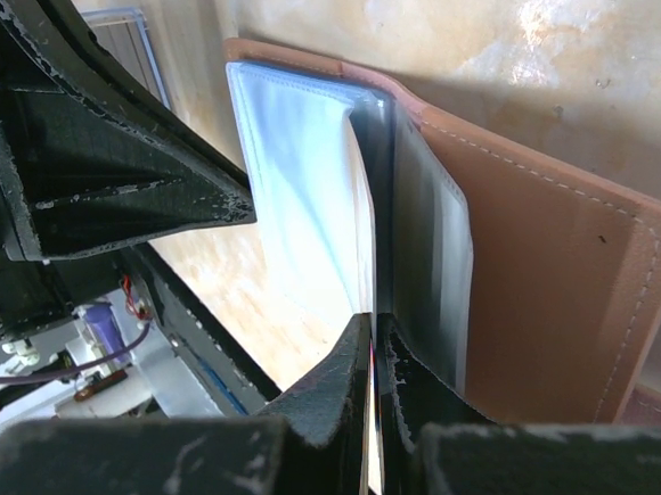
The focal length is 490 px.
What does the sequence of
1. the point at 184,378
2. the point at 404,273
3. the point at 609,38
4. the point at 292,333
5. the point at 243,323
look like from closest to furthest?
the point at 609,38, the point at 404,273, the point at 292,333, the point at 243,323, the point at 184,378

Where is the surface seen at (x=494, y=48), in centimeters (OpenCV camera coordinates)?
(3.3, -4.0, 9.6)

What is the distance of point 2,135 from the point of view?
152 mm

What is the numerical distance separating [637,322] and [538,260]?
23 millimetres

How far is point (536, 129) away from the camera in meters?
0.096

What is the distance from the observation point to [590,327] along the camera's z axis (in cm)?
9.8

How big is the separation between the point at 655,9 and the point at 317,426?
0.267 ft

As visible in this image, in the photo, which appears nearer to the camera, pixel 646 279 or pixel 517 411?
pixel 646 279

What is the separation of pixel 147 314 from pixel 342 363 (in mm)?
526

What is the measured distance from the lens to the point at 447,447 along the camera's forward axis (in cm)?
3.1

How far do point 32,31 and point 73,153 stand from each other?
4.4 cm

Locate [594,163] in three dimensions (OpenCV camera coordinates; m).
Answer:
(0.050, -0.016, 0.088)

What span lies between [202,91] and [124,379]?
97.9 cm

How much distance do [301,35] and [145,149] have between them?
6.9 centimetres

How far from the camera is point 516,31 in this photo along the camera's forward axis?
91 millimetres

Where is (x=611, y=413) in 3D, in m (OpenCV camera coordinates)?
(0.062, 0.037, 0.101)

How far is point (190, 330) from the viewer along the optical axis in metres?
0.460

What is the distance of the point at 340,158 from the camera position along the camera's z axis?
0.147 m

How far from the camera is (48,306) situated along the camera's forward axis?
52.0 centimetres

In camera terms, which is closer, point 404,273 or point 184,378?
point 404,273

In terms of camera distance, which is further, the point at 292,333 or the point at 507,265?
the point at 292,333

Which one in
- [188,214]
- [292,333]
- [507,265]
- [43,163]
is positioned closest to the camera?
[507,265]

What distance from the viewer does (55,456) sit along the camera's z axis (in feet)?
0.110
